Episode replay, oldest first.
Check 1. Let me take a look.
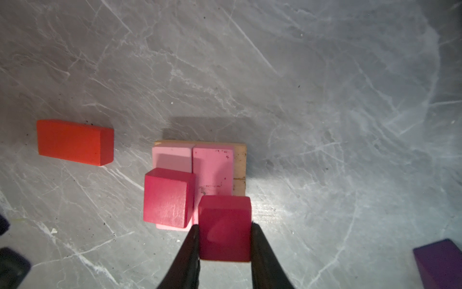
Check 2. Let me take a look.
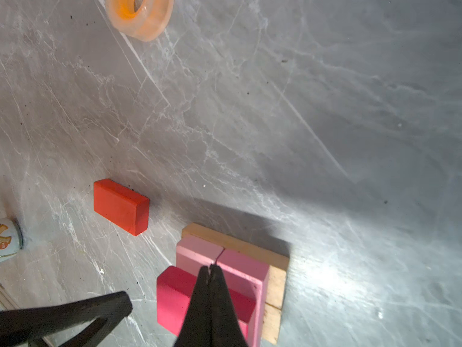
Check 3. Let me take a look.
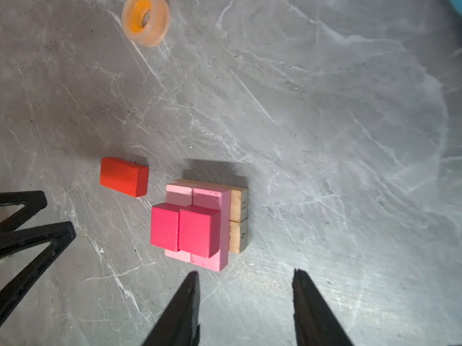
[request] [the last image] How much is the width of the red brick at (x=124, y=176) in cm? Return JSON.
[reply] {"answer_cm": 3.3}
